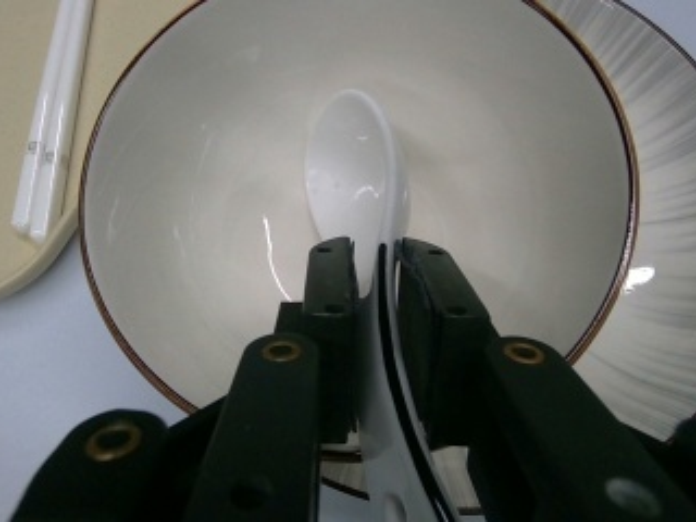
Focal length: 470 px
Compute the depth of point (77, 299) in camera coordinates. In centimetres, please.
19.3 cm
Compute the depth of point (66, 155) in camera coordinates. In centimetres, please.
20.8 cm
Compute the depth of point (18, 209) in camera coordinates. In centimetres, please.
19.8 cm
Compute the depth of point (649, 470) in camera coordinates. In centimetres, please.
5.1 cm
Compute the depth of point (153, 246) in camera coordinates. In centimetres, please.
16.9 cm
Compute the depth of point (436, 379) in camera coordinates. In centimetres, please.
7.9 cm
